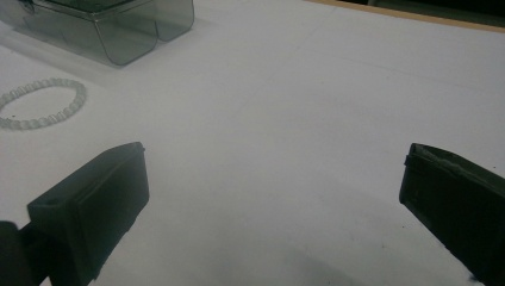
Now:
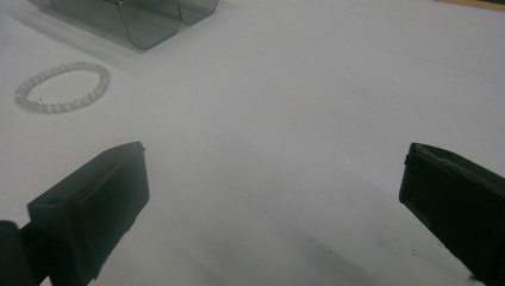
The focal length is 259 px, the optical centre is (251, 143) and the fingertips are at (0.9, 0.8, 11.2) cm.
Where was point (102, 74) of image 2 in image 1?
[79, 90]
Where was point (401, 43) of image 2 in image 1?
[367, 55]
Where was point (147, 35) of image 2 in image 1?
[124, 51]
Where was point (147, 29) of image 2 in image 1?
[124, 46]
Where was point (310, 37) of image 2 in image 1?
[282, 51]
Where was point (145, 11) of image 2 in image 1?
[123, 28]
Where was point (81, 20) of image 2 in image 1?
[57, 38]
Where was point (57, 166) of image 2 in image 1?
[31, 181]
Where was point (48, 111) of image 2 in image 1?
[21, 127]
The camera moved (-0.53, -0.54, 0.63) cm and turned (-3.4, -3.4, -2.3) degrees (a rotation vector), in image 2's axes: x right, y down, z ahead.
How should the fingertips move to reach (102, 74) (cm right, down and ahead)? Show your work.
In image 1: (79, 90)
Lens distortion: small
With the camera's turn undone = (79, 90) rotated by (3.4, 3.4, 2.3) degrees = (101, 70)
Shift in y = 70 - 74 = -4 px, too small to triangulate
Depth ≈ 21.0 cm
Right of the camera = (x - centre x) × depth / focal length = (102 - 251) × 21.0 / 259 = -12.1 cm
Down from the camera = (y - centre y) × depth / focal length = (74 - 143) × 21.0 / 259 = -5.6 cm
From the fingertips = (right, down, depth) - fingertips = (-12.1, -5.6, 21.0) - (0.9, 0.8, 11.2) = (-13.0, -6.4, 9.8) cm
Between the fingers? no
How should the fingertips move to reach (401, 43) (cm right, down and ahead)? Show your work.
In image 1: (367, 55)
Lens distortion: small
With the camera's turn undone = (367, 55) rotated by (3.4, 3.4, 2.3) degrees = (393, 40)
Shift in x = 393 - 401 = -8 px, too small to triangulate
Depth ≈ 24.5 cm
Right of the camera ≈ 14.4 cm
Down from the camera ≈ -9.6 cm
From the fingertips = (right, down, depth) - fingertips = (14.4, -9.6, 24.5) - (0.9, 0.8, 11.2) = (13.5, -10.4, 13.3) cm
Between the fingers? no
